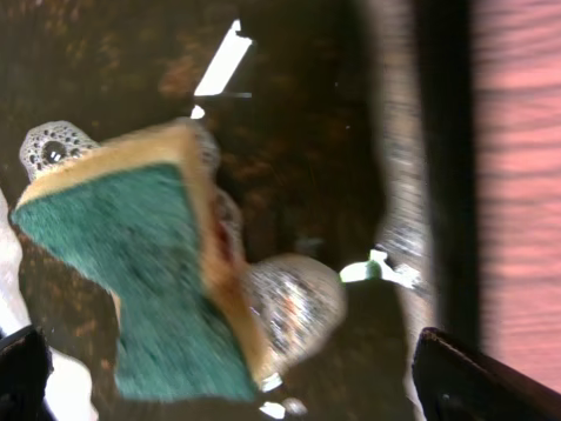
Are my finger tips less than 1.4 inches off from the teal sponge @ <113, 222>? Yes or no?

No.

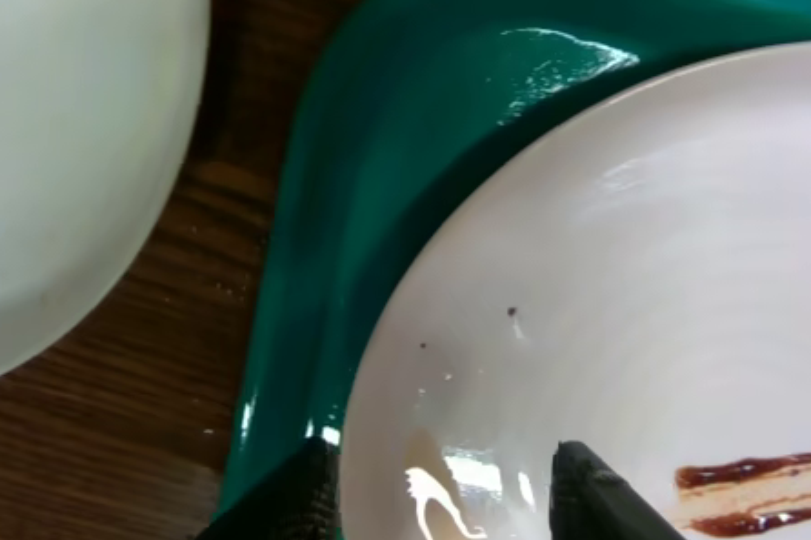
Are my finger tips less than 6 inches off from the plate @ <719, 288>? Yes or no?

Yes.

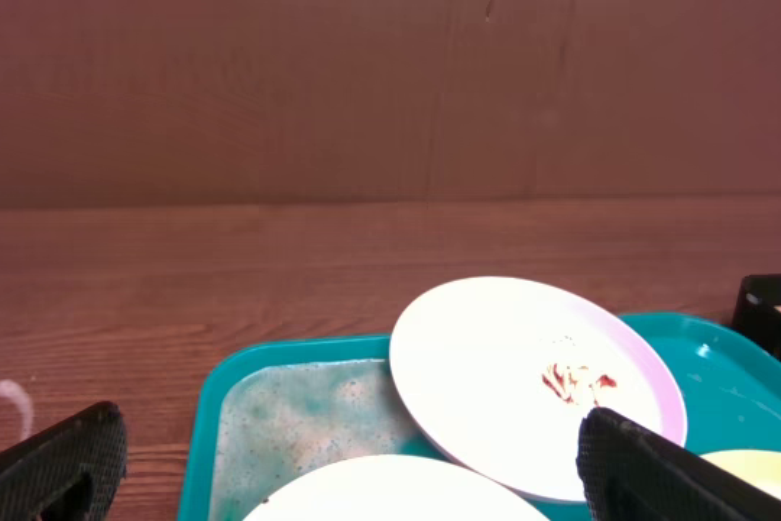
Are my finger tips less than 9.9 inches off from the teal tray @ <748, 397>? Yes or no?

No.

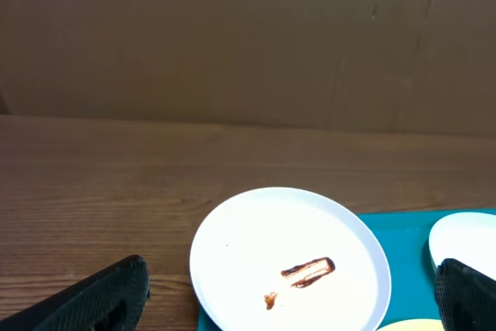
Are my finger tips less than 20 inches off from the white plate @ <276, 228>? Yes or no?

Yes.

